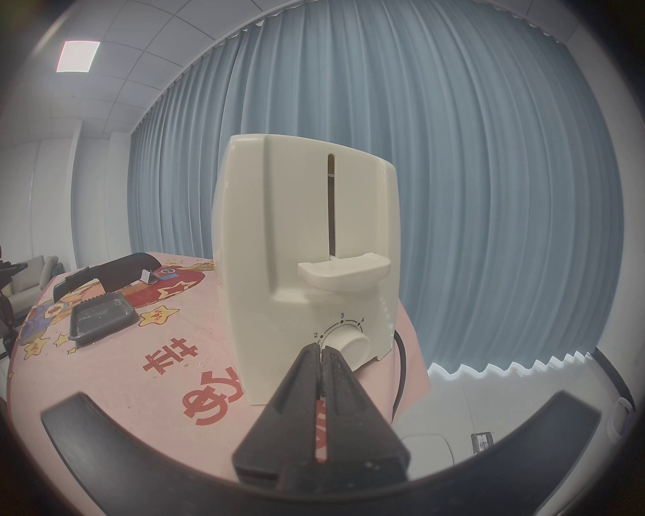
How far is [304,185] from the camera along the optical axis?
0.084m

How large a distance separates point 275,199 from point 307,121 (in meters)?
1.039

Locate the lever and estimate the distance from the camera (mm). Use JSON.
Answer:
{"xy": [345, 271], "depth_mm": 80}

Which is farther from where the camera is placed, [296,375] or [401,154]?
[401,154]

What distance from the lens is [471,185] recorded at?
24.66 inches

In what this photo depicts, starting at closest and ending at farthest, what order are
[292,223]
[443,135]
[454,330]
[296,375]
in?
[296,375], [292,223], [443,135], [454,330]

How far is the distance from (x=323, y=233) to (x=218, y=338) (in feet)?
0.531

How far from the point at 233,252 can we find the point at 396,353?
18.7cm

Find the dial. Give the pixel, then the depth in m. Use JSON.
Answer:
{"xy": [349, 347], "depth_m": 0.093}

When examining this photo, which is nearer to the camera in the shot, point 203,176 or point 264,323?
point 264,323

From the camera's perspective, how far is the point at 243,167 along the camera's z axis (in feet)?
0.225

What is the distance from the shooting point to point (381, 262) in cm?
9.1

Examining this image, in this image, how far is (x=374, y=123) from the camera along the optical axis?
69.5 centimetres

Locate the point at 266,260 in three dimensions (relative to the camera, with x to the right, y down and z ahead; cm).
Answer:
(-2.6, 0.1, 8.0)

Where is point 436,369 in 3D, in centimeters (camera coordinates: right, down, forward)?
(72.5, 70.3, 86.3)

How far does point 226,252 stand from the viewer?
7.4 cm

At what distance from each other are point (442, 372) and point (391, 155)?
1293 millimetres

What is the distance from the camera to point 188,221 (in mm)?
1322

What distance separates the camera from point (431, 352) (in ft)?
2.789
